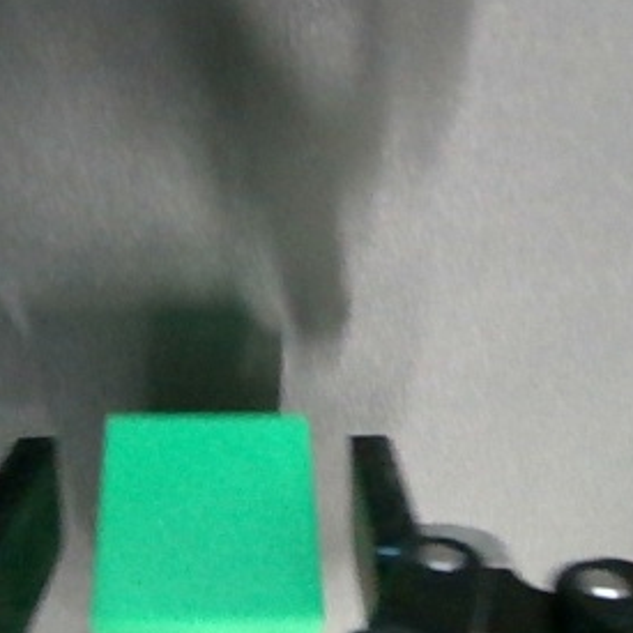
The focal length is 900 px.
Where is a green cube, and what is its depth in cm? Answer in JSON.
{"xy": [210, 601], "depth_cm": 11.5}
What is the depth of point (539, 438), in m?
0.18
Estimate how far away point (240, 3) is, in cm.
11.8
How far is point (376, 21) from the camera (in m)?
0.12
